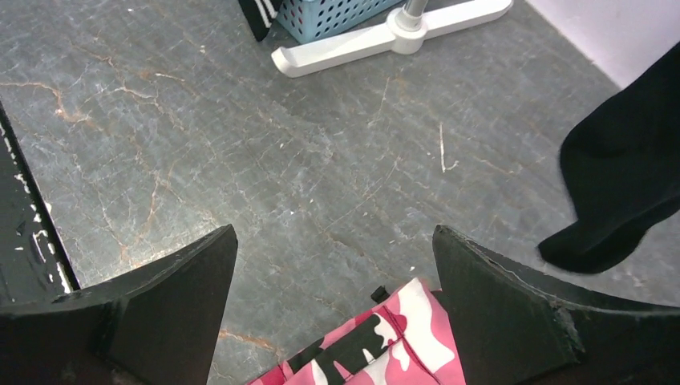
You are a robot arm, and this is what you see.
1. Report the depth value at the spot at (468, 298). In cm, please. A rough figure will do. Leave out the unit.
11
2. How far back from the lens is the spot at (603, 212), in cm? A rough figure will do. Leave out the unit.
20
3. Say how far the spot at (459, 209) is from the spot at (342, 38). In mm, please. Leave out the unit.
252
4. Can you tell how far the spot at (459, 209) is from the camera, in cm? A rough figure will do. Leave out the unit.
38
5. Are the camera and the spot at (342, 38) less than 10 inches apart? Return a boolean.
False
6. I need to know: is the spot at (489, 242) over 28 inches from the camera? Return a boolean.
False
